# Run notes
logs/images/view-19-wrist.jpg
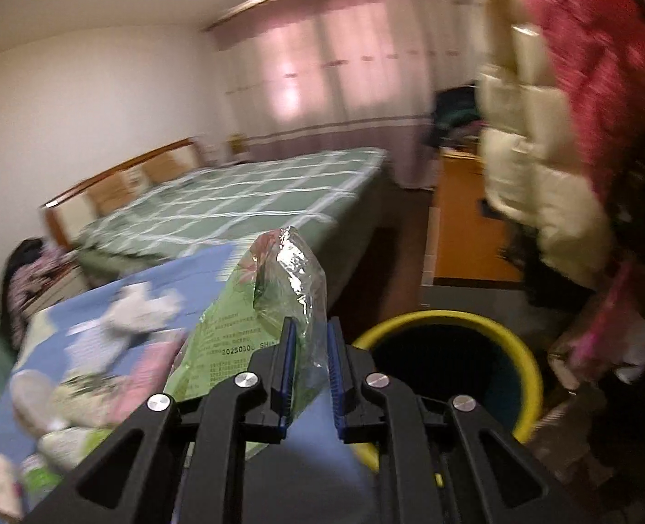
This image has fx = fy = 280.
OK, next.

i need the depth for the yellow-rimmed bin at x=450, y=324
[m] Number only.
0.35
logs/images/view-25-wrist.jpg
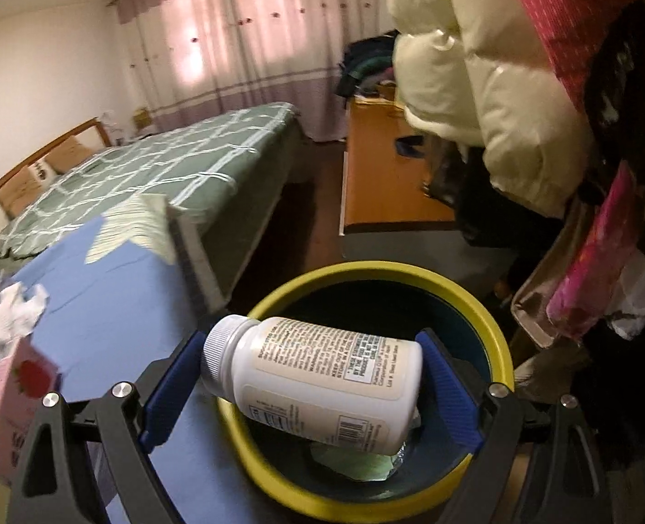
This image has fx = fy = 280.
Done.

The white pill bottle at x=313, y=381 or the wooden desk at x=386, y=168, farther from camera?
wooden desk
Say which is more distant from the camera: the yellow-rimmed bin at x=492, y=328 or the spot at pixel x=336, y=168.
spot at pixel x=336, y=168
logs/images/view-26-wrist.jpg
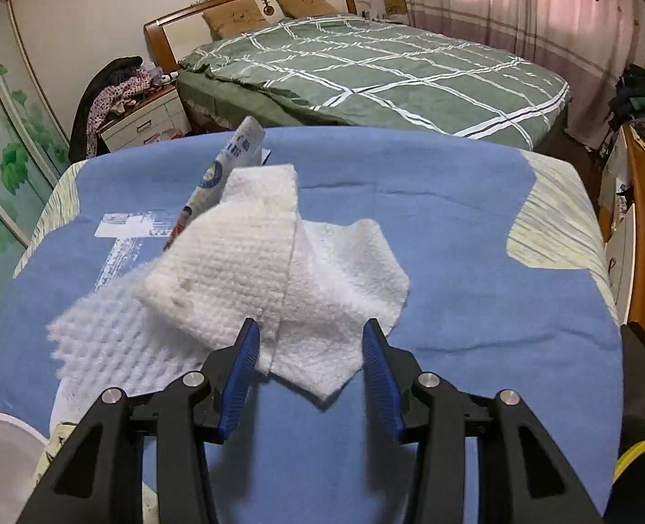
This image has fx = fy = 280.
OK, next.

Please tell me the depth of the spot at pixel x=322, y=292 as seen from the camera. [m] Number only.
0.13
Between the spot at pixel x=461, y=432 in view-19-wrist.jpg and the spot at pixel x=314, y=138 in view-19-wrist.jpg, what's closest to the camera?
spot at pixel x=461, y=432 in view-19-wrist.jpg
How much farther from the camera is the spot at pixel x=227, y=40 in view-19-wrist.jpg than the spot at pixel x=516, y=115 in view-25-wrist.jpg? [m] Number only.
2.48
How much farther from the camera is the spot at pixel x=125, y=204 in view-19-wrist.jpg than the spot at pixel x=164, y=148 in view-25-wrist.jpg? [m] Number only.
0.45
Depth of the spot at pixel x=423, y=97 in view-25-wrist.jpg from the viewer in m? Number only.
0.25
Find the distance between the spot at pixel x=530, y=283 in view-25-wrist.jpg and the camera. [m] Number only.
0.24
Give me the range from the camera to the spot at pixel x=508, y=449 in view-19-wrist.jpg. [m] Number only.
0.05
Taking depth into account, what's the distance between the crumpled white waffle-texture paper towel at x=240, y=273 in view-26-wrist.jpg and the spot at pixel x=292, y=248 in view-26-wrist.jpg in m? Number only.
0.03
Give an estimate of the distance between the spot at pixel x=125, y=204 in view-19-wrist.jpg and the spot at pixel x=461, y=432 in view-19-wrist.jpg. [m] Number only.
2.64
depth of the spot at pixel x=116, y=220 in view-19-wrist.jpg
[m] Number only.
1.71
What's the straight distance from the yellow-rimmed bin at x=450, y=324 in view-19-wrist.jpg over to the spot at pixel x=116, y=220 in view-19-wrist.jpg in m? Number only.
2.25
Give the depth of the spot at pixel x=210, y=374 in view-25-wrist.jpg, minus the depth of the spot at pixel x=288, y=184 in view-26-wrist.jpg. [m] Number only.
-0.06
